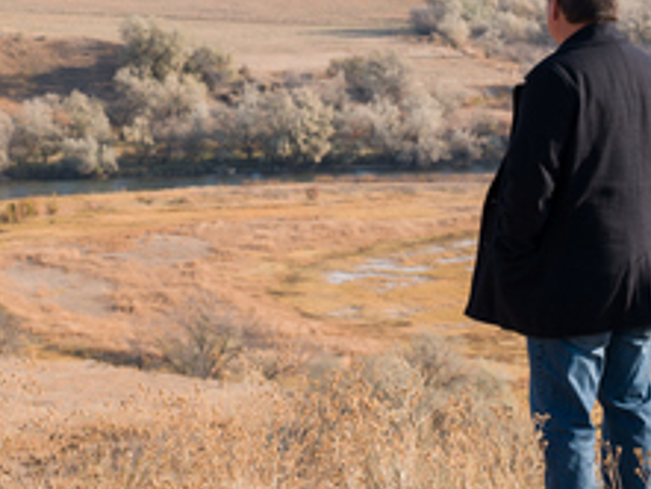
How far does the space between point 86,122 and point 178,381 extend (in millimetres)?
31645

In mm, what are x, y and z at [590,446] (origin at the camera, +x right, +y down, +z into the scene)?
(995, 761, 5934)

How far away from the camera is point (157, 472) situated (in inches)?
315

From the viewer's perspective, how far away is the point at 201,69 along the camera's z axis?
5662cm

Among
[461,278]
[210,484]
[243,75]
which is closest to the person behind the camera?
[210,484]

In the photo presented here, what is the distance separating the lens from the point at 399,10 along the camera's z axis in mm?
76397

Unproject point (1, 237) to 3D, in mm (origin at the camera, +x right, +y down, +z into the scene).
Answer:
(-8342, -181, 38766)

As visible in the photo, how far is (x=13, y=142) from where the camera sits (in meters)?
50.6

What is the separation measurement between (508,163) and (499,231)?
0.85 feet

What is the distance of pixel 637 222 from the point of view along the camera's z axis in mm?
5854

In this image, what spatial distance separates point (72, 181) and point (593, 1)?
144ft

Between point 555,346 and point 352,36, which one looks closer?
point 555,346

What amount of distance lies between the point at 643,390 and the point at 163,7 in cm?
7064

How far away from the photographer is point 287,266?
1418 inches

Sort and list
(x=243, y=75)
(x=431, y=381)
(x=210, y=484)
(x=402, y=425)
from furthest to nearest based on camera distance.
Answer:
(x=243, y=75)
(x=431, y=381)
(x=402, y=425)
(x=210, y=484)

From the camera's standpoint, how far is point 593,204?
578 centimetres

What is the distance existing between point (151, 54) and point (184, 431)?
156 feet

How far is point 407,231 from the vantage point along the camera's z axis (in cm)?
3991

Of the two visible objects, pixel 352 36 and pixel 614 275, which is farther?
pixel 352 36

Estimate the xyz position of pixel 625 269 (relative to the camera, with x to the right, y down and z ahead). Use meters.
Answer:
(1.10, 0.09, 5.77)

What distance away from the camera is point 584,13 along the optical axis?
19.3ft

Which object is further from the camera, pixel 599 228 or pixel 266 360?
pixel 266 360

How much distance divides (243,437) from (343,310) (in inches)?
919
